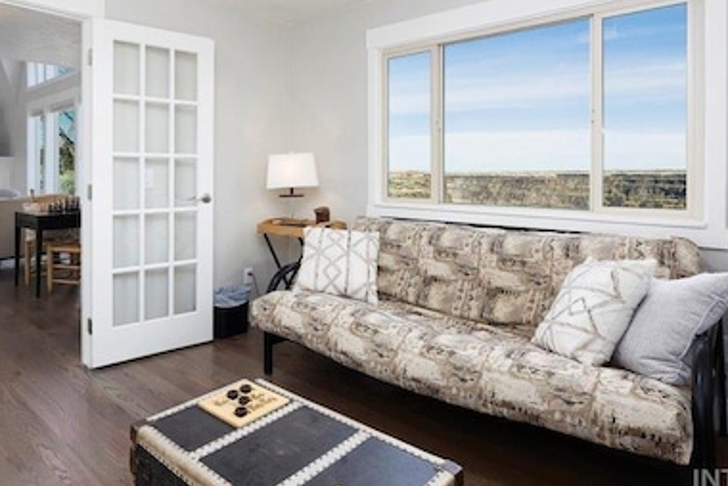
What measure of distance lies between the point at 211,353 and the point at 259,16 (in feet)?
8.24

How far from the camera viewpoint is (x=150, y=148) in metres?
3.04

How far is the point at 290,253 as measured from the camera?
399 cm

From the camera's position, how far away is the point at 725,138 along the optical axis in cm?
235

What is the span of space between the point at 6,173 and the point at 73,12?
8.84m

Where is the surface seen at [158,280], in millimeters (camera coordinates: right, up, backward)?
(-1382, -233, -3211)

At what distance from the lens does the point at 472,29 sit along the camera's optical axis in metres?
2.96

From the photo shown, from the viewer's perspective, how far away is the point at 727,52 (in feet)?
7.52

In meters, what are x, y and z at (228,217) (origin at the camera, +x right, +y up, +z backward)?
(-1.04, 0.21, -3.65)

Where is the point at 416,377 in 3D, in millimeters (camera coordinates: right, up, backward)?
(203, -544, -2192)

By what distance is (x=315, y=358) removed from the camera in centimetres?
321

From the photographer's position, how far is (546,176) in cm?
296

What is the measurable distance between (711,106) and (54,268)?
5.42 metres

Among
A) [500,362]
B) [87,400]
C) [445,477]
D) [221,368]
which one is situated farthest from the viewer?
[221,368]

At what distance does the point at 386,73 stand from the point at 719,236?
2116mm

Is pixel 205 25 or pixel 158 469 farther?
pixel 205 25

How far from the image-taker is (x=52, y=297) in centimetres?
446

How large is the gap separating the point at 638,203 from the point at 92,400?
2.98 metres

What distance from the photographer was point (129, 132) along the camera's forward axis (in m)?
2.92

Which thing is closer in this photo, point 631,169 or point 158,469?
point 158,469

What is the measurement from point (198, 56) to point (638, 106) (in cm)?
267

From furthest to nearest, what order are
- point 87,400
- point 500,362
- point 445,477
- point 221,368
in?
1. point 221,368
2. point 87,400
3. point 500,362
4. point 445,477

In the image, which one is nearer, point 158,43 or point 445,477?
point 445,477
